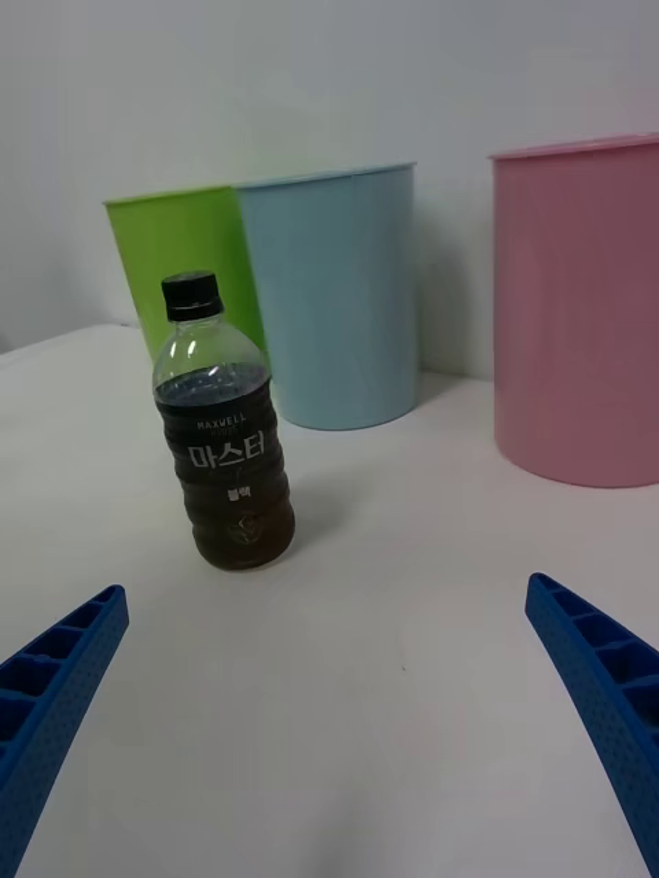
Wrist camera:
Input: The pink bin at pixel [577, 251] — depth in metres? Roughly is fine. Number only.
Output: 0.32
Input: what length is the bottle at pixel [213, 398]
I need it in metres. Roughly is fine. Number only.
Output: 0.18
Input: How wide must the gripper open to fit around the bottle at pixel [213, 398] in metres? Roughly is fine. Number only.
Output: 0.06
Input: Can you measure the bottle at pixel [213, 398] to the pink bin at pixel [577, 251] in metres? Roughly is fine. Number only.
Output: 0.23
